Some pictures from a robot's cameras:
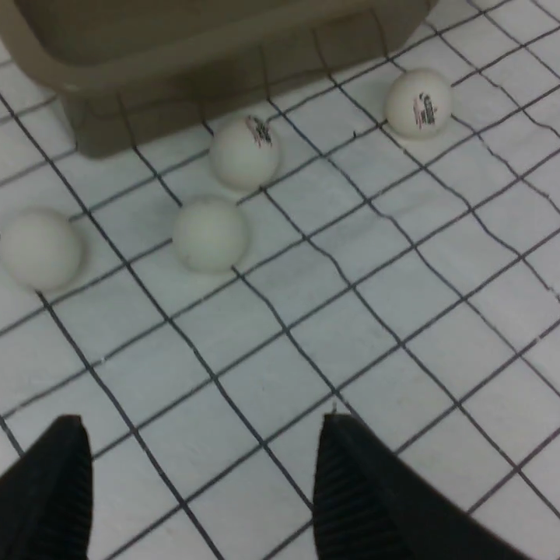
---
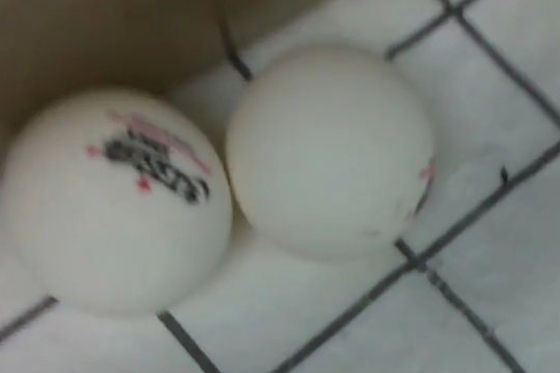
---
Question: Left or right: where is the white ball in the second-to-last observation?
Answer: Left.

